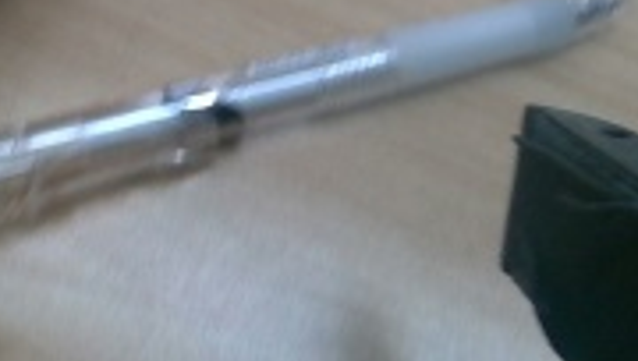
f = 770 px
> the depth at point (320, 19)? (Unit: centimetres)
Somewhere near 15.9 cm.
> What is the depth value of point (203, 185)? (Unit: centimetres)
The depth is 13.9 cm.
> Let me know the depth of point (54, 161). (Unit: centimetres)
12.7 cm, roughly.
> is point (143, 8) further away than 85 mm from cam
yep
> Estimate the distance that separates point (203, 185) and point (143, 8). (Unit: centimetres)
roughly 4.1 cm
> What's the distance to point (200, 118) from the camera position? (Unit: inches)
Roughly 5.3 in from the viewpoint.
